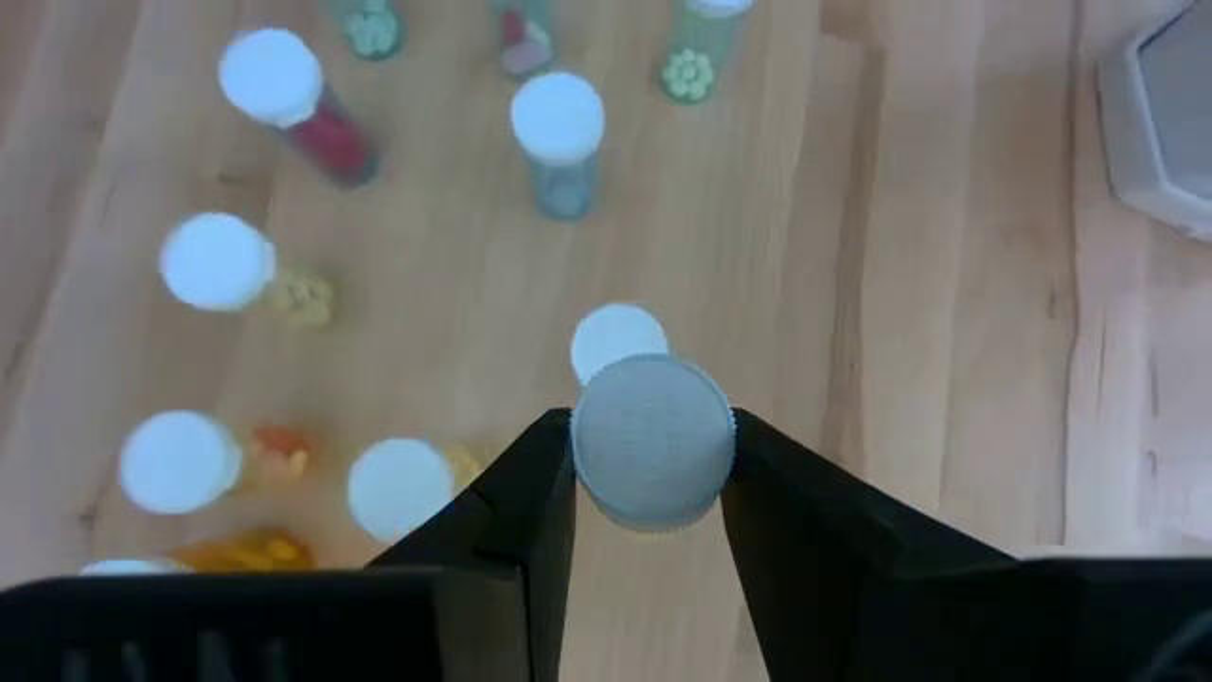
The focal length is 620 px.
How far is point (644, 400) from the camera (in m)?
0.10
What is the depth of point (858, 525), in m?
0.07
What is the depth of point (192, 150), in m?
0.28
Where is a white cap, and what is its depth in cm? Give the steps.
Location: (182, 455)
Endpoints: (180, 412), (180, 512)
Size in the image = 512 - 412 = 100 px
Physical size: about 2.5 cm
Distance = focal length * physical size / size in the image = 620 * 2.5 / 100 = 15.5 cm
